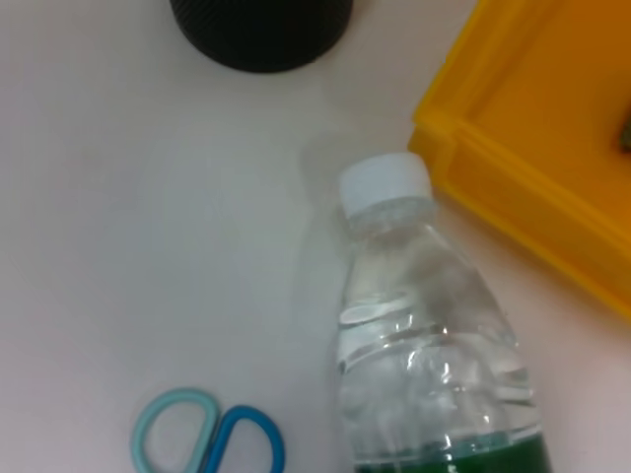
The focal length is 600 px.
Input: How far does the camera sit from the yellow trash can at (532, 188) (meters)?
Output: approx. 0.19 m
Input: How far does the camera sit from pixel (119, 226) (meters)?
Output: approx. 0.23 m
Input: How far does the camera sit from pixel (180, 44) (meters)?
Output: approx. 0.26 m
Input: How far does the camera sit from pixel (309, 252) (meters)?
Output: approx. 0.23 m
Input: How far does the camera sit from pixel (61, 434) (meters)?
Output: approx. 0.21 m
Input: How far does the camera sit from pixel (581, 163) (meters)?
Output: approx. 0.25 m
